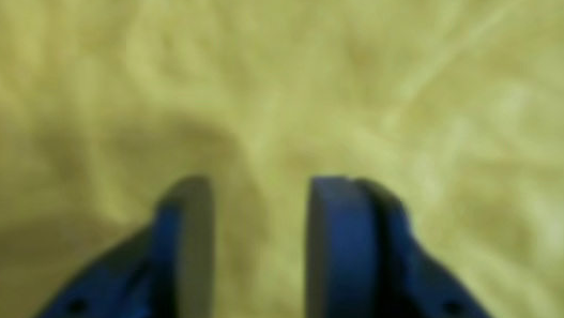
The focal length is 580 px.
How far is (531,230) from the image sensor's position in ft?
0.485

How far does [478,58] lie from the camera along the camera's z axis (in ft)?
0.501

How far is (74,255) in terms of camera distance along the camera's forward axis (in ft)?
0.432

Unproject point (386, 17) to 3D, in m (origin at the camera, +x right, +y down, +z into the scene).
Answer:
(0.025, -0.034, 0.149)

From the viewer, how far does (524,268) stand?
5.75 inches

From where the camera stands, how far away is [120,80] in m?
0.138

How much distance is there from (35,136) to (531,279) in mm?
125

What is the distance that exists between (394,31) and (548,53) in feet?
0.137

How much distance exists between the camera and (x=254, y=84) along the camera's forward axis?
0.467 feet

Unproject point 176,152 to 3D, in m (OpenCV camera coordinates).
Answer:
(-0.025, -0.001, 0.138)

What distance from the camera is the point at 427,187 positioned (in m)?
0.146

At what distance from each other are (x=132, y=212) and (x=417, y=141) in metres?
0.071

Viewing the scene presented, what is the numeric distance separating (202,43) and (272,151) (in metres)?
0.030

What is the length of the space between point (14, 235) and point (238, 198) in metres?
0.051

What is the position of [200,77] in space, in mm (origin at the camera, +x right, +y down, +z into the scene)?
(-19, -19, 141)

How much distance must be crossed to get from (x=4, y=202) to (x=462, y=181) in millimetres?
109

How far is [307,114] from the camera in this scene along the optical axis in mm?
143

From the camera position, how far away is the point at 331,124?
0.144 m
